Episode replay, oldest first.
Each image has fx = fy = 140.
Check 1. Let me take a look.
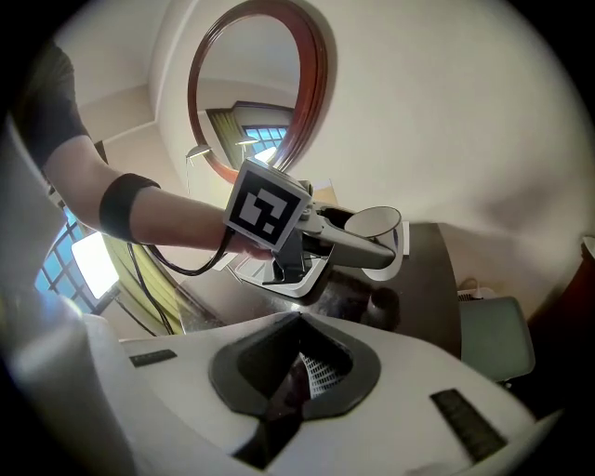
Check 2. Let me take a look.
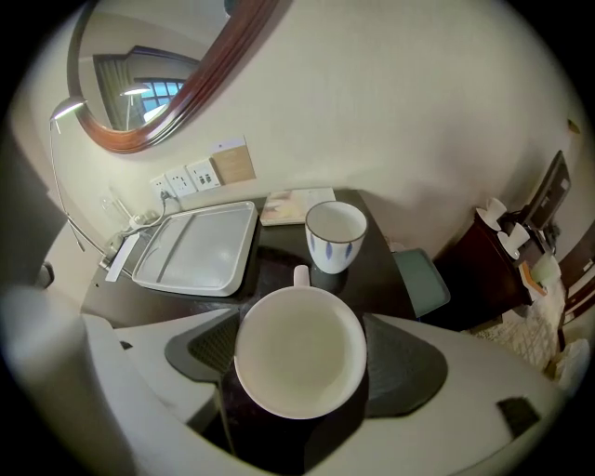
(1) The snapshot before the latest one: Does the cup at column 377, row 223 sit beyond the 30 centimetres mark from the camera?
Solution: No.
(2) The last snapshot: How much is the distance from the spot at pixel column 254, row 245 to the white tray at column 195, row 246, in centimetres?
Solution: 14.2
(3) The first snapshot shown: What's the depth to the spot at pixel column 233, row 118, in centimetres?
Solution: 145.3
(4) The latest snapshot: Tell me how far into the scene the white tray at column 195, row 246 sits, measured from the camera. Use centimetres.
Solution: 27.4
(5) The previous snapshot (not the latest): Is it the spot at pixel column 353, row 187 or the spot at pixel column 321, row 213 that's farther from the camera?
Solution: spot at pixel column 353, row 187
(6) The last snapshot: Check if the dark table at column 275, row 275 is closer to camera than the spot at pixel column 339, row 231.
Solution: No.
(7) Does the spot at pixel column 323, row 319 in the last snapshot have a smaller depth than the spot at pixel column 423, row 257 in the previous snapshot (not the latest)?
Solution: Yes.
